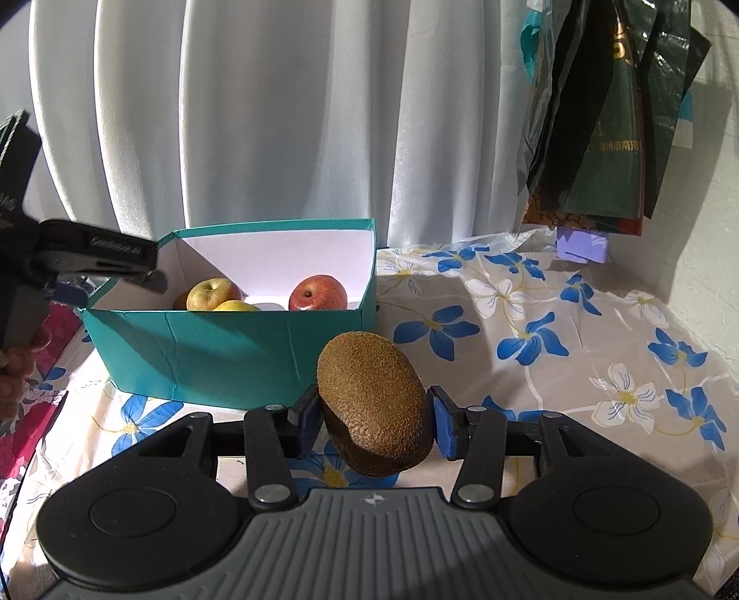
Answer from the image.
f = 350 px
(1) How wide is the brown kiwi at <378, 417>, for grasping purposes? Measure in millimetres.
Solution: Approximately 38 millimetres.
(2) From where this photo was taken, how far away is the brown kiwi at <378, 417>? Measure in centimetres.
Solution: About 11.1 centimetres from the camera.
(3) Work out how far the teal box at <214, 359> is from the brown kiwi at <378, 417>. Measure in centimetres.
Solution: Close to 19.9 centimetres.
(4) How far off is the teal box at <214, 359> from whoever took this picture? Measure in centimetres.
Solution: 25.9 centimetres, roughly.
